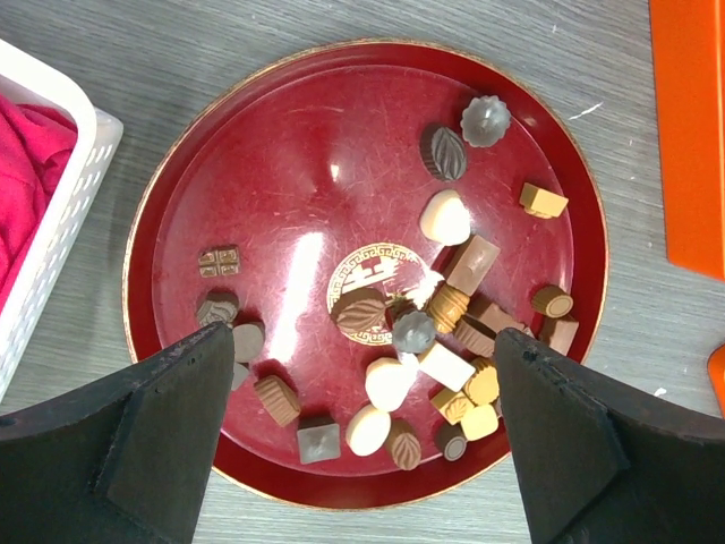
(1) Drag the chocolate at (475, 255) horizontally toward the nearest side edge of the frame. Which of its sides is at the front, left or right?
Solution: right
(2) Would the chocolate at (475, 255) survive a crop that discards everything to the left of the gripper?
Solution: yes
